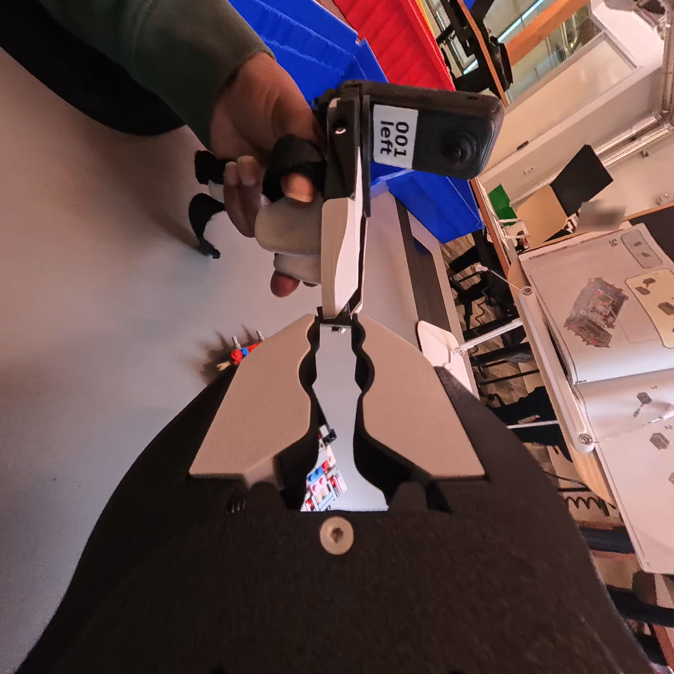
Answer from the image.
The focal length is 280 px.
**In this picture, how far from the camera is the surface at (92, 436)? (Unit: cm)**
14.7

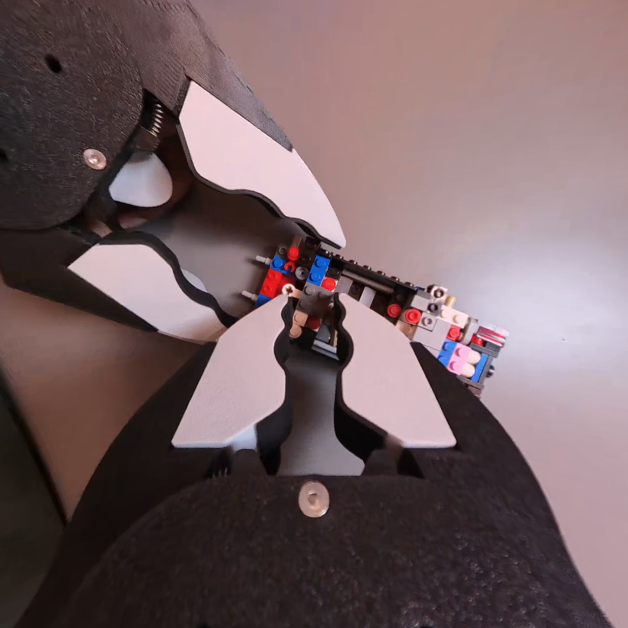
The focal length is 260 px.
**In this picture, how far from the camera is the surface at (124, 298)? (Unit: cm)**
11.0

